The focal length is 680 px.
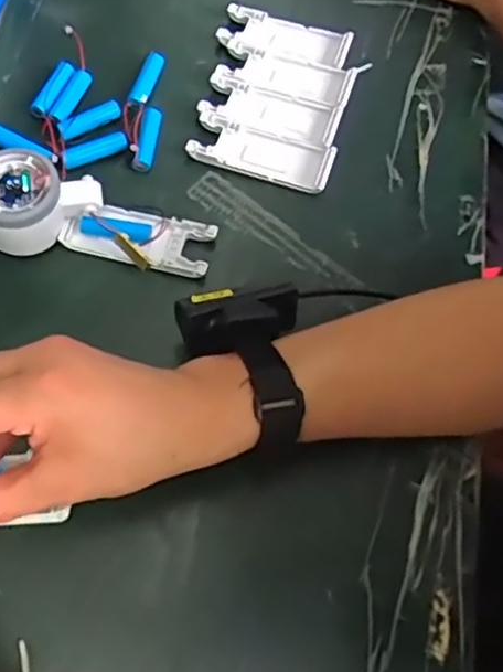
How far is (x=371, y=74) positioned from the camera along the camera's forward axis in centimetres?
53.8

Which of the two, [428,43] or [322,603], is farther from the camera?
[428,43]

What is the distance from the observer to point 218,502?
41.4 cm

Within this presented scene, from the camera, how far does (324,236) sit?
48.5cm

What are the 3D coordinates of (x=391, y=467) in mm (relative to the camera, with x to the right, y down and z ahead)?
(81, 76, 430)

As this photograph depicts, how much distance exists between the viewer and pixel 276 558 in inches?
16.13

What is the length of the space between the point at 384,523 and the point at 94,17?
45.0 cm

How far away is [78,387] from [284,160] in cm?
26.9

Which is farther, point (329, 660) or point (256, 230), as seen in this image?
point (256, 230)

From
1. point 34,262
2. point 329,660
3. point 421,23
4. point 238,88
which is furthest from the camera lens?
point 421,23

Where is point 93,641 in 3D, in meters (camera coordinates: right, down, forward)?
(-0.089, 0.168, 0.391)

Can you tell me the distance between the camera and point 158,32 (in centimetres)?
54.9

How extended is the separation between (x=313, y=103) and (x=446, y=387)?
25.1cm

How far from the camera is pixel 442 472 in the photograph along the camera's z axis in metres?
0.432

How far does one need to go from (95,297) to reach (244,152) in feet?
0.515

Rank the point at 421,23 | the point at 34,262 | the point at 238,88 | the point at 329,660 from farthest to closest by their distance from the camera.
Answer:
the point at 421,23 > the point at 238,88 > the point at 34,262 > the point at 329,660

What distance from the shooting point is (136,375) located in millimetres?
334

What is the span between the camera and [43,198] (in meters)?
0.428

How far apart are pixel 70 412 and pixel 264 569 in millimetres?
165

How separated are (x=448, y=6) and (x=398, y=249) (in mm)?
244

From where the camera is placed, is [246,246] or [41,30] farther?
[41,30]

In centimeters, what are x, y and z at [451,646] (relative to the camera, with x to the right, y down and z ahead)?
(10.4, 16.2, 39.9)

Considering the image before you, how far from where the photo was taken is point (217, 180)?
498mm
